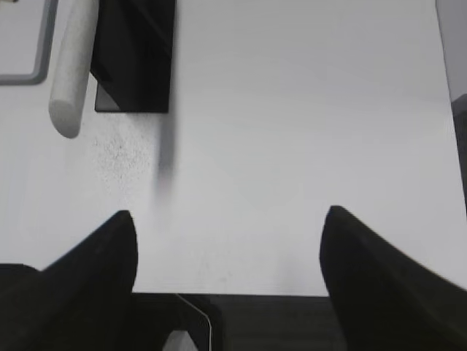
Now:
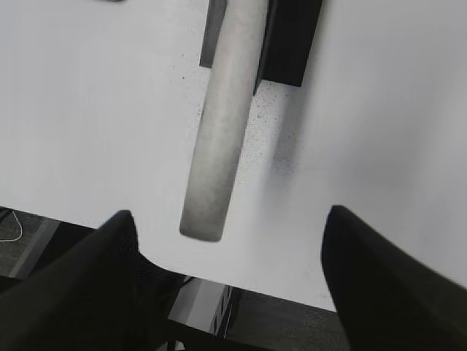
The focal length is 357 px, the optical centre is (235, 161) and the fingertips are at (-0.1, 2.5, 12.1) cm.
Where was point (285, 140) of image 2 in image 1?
[165, 151]
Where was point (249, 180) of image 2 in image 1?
[142, 184]
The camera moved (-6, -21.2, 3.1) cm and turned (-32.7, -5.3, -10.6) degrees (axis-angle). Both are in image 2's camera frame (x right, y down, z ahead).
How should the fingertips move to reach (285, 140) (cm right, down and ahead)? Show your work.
Match in image 1: (165, 151)
Lens distortion: small
With the camera's turn undone = (165, 151) rotated by (32.7, 5.3, 10.6) degrees = (214, -93)
Parallax in y = -93 - 140 = -233 px
Pixels from centre = -93 - 161 = -254 px
Depth = (focal length * move down - pixels from centre * move ahead) / parallax = (357 * (-21.2) - (-254) * 3.1) / (-233) = (-7568.4 - (-787.4)) / (-233) = -6781 / (-233) = 29.1 cm
Right of the camera = (x - centre x) * depth / focal length = (285 - 235) * 29.1 / 357 = 4.1 cm
Down from the camera = (y - centre y) * depth / focal length = (140 - 161) * 29.1 / 357 = -1.7 cm
From the fingertips = (right, down, depth) - fingertips = (4.1, -1.7, 29.1) - (-0.1, 2.5, 12.1) = (4.2, -4.2, 17.0) cm
Would closing now pinch that exact spot? no
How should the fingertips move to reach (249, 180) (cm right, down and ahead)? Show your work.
Match in image 1: (142, 184)
Lens distortion: small
With the camera's turn undone = (142, 184) rotated by (32.7, 5.3, 10.6) degrees = (184, -52)
Parallax in y = -52 - 180 = -232 px
Pixels from centre = -52 - 161 = -213 px
Depth = (focal length * move down - pixels from centre * move ahead) / parallax = (357 * (-21.2) - (-213) * 3.1) / (-232) = (-7568.4 - (-660.3)) / (-232) = -6908.1 / (-232) = 29.8 cm
Right of the camera = (x - centre x) * depth / focal length = (249 - 235) * 29.8 / 357 = 1.2 cm
Down from the camera = (y - centre y) * depth / focal length = (180 - 161) * 29.8 / 357 = 1.6 cm
From the fingertips = (right, down, depth) - fingertips = (1.2, 1.6, 29.8) - (-0.1, 2.5, 12.1) = (1.3, -0.9, 17.7) cm
Would closing now pinch that exact spot? no
